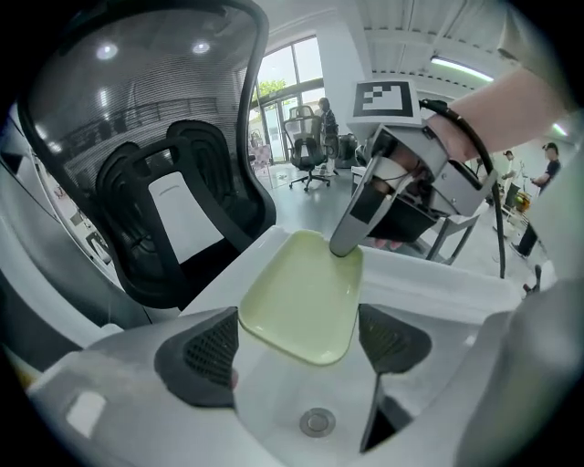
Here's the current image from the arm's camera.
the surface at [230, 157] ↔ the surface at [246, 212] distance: 15 centimeters
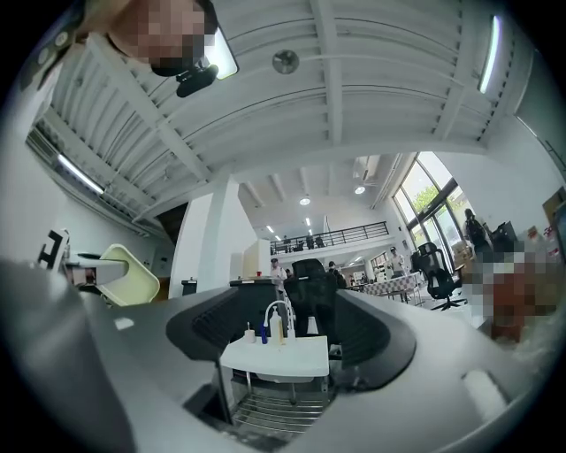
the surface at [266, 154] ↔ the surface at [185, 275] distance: 198 centimeters
